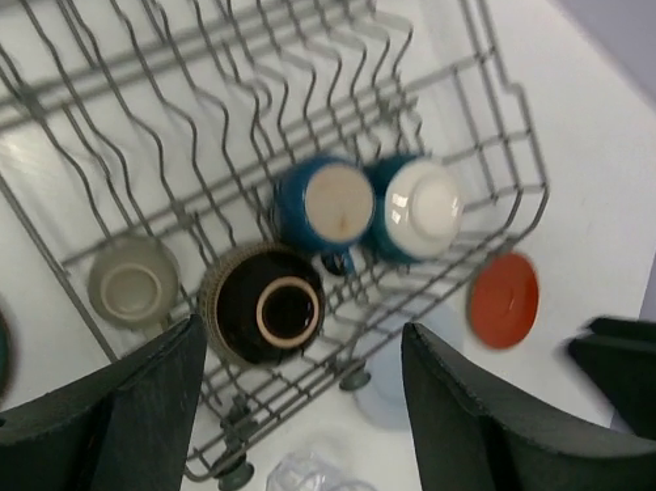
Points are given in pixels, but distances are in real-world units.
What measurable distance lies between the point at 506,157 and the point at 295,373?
14.23 inches

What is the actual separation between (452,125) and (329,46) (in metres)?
0.170

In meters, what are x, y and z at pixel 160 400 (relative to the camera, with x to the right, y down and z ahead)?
(-0.036, 0.033, 0.108)

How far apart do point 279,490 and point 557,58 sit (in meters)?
0.612

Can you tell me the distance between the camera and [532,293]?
636mm

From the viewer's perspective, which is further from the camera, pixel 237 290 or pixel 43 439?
pixel 237 290

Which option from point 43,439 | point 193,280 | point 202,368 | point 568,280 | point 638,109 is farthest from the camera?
point 638,109

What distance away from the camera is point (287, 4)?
1.515 feet

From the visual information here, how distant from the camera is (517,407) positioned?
3.26 inches

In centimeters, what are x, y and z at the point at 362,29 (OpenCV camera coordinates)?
(3.3, -20.9, 50.5)

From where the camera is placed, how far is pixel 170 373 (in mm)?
115

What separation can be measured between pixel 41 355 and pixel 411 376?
338mm

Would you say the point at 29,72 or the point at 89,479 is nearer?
the point at 89,479

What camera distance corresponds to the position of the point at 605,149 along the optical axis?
2.392 feet

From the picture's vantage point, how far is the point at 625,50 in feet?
2.311

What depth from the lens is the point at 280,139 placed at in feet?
1.530

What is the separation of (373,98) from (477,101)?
14.9cm

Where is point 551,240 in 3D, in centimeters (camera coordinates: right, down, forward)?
(29.3, -0.7, 67.3)

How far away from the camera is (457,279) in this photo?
0.586 metres

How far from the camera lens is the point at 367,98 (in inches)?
20.15

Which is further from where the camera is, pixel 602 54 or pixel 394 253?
pixel 602 54

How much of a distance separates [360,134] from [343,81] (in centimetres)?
5.2

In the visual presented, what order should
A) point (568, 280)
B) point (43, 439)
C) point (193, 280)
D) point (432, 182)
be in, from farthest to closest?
point (568, 280), point (432, 182), point (193, 280), point (43, 439)
